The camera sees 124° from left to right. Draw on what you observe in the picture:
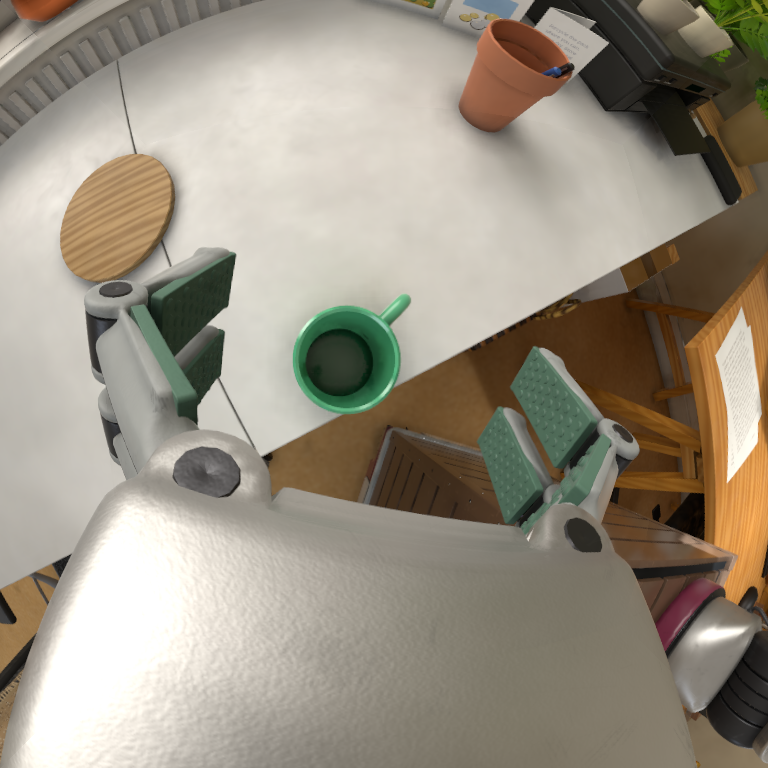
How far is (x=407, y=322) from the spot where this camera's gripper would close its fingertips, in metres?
0.21

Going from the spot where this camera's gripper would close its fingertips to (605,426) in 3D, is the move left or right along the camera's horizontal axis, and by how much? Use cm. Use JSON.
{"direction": "right", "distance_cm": 6.8}

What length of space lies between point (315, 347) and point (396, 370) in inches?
4.09

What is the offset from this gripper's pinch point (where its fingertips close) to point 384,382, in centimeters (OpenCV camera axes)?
(0.4, 0.8, 12.9)

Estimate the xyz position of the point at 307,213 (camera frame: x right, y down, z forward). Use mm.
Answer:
(-75, -167, 314)

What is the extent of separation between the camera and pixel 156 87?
265 mm

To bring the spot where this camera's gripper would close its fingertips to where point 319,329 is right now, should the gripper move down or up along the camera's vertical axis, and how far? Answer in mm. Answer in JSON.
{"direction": "up", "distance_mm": 35}

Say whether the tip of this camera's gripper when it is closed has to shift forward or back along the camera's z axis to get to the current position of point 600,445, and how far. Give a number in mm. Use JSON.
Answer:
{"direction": "back", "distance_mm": 51}

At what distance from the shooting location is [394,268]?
332mm

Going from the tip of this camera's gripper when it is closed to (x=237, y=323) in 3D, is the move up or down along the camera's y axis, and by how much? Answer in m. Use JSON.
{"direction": "up", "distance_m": 0.047}

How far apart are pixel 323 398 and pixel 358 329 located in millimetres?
73

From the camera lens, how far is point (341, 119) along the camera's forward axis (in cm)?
31.4

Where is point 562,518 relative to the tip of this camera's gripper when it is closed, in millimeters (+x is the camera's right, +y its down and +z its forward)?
(33, 31, -79)

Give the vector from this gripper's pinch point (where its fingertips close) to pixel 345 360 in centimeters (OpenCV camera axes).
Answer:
(-3.1, -1.2, 19.2)

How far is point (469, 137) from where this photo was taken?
1.124 ft

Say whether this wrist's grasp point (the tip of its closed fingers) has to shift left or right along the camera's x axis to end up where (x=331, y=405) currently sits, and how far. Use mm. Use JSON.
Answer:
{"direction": "left", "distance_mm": 32}

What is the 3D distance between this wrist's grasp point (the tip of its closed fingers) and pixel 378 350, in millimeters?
166

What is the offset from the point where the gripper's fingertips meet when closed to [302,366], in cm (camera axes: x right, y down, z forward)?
(-5.9, -0.4, 13.9)

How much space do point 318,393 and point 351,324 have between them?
6.3 cm

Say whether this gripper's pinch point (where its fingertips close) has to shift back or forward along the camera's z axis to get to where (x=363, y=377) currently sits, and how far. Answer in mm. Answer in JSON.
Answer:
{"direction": "forward", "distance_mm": 196}
